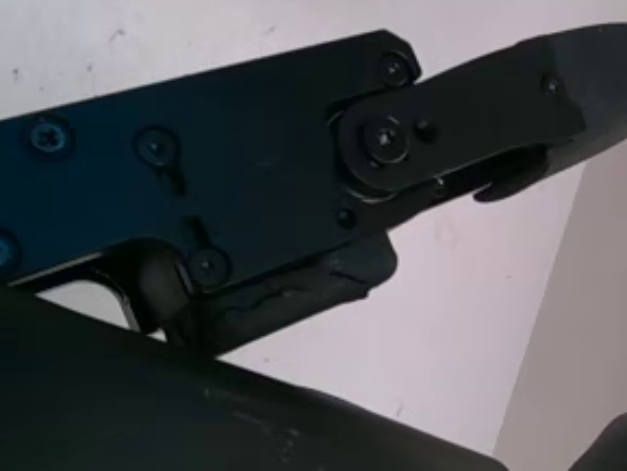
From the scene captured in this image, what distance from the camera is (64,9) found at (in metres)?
0.280

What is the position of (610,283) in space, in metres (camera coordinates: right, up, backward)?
(0.297, -0.048, -0.821)

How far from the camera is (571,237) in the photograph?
84.9cm

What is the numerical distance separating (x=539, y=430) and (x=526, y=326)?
0.103 metres

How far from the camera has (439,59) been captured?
1.705ft

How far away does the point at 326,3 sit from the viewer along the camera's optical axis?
40.5 centimetres

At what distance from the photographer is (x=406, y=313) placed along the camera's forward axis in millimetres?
529

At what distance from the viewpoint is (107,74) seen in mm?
299

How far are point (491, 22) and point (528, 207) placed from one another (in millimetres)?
189

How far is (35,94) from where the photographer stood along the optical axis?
0.906ft

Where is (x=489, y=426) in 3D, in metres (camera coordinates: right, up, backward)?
(0.149, -0.162, -0.709)

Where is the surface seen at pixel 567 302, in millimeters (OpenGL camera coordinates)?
(252, -67, -820)

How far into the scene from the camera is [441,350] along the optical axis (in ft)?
1.926

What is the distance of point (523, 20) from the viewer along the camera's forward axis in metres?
0.631
